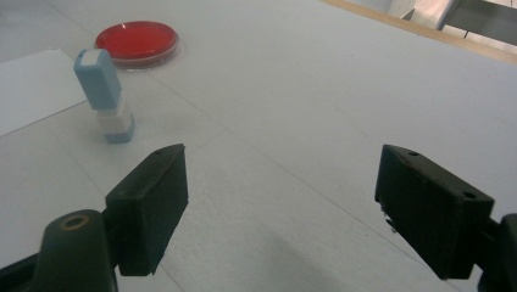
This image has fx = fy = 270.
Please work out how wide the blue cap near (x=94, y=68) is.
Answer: 2.0 centimeters
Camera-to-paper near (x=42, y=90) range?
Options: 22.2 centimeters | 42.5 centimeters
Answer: 22.2 centimeters
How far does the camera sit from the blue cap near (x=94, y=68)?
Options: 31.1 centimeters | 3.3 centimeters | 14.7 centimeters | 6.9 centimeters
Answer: 14.7 centimeters
